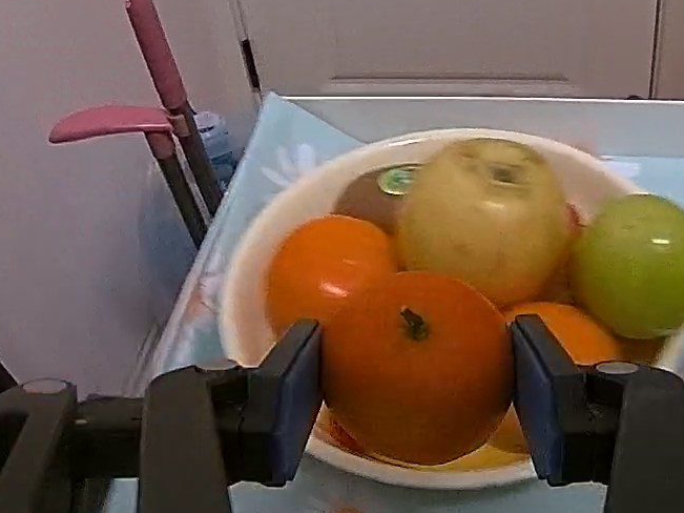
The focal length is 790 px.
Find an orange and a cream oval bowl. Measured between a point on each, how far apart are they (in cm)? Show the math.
Orange: at (415, 362), depth ≈ 12.5 cm
Cream oval bowl: at (589, 182), depth ≈ 37.4 cm
Offset across the image ≈ 8.6 cm
Depth offset = 37.4 − 12.5 = 24.9 cm
Distance = √(offset across the image² + depth offset²) = √(8.6² + 24.9²) = 26.3 cm
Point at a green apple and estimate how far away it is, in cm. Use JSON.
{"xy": [642, 253], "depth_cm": 27.1}
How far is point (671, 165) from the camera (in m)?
0.415
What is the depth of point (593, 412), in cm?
10.3
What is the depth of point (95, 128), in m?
0.564
